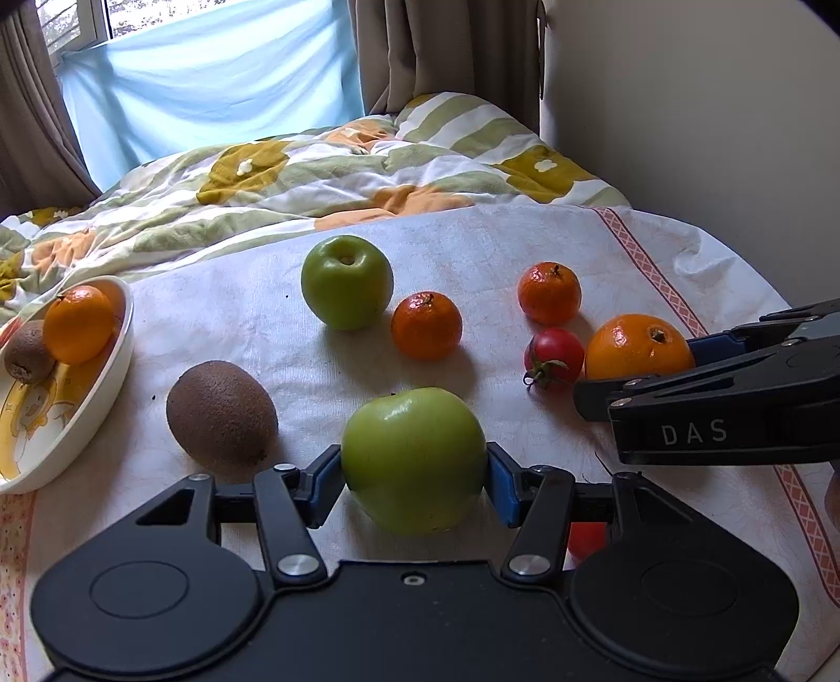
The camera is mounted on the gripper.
Taking the top-left corner as the origin, which would have the maximum y pixel coordinate, the green apple or the red tomato at (554, 354)? -> The green apple.
If I push the red tomato at (554, 354) from its right side, will it move toward the centre or away from the centre of the photo? -> Toward the centre.
Relative to the red tomato at (554, 354), does the green apple belong to the foreground or the background of the shot? -> The foreground.
If rows were numbered upward starting from the bottom edge, which of the red tomato at (554, 354) or the green apple would be in a higher-numbered row? -> The red tomato.
Which direction, left or right in the image, do you nudge the red tomato at (554, 354) to move it nearer the green apple? -> Left.
Scanning this image right to left, as in Arabic, would you reach the white bowl at (108, 378) before or after the centre? -> After.
